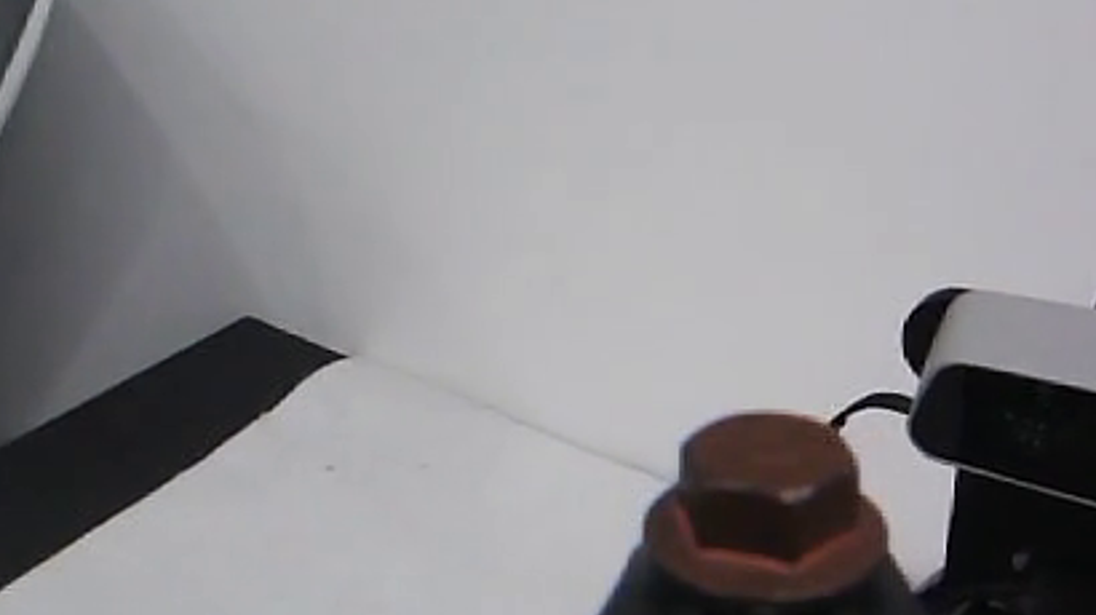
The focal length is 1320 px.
how wide the rusty bolt near 765,520 is, in inches? Return JSON.

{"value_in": 0.7}

